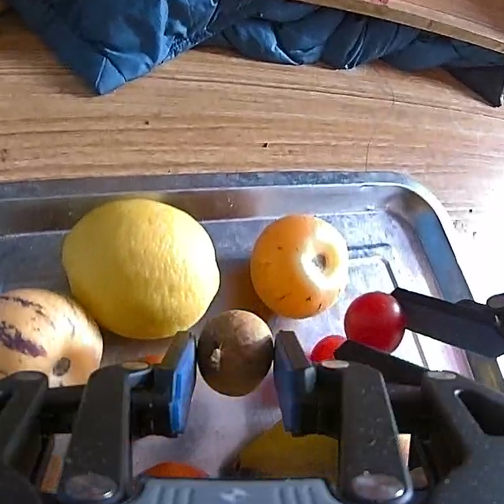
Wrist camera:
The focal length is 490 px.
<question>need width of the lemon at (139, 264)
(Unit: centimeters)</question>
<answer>5.9</answer>
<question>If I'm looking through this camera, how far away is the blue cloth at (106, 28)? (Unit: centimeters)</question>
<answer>27.2</answer>
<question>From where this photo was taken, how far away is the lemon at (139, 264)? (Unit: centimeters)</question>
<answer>17.7</answer>
